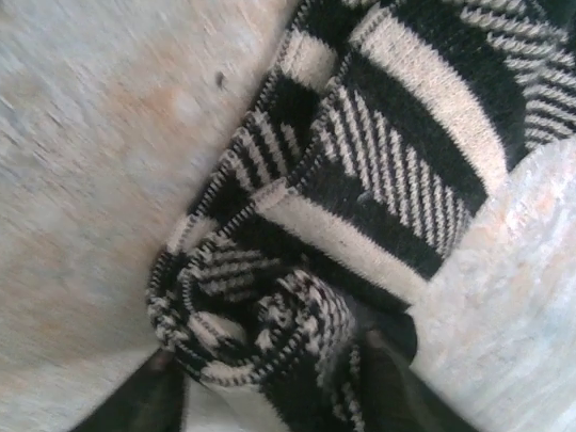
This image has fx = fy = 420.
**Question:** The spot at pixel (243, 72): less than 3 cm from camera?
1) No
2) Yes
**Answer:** 1)

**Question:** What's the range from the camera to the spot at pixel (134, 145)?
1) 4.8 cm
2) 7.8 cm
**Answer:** 2)

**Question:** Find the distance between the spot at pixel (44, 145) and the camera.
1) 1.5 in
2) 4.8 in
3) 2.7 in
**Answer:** 3)

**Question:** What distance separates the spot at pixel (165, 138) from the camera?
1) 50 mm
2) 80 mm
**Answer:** 2)

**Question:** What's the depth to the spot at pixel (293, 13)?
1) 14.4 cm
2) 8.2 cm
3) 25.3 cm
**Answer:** 2)

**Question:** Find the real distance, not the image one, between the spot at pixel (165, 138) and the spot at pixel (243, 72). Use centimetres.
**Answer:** 2.0 cm.

